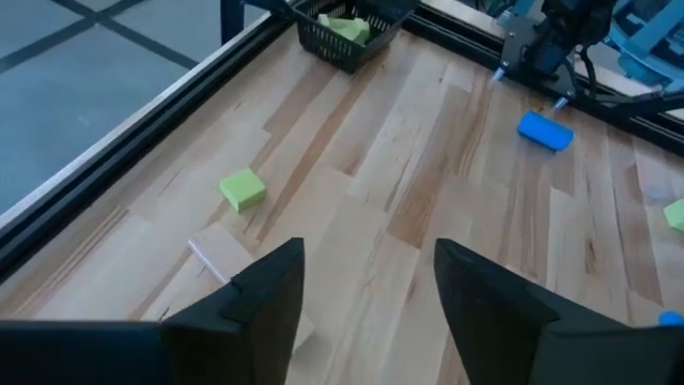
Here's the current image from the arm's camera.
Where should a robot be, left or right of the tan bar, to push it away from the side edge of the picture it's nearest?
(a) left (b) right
a
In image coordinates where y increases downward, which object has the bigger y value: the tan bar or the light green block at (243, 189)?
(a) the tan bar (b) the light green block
a
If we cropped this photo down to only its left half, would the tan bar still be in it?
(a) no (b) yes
b
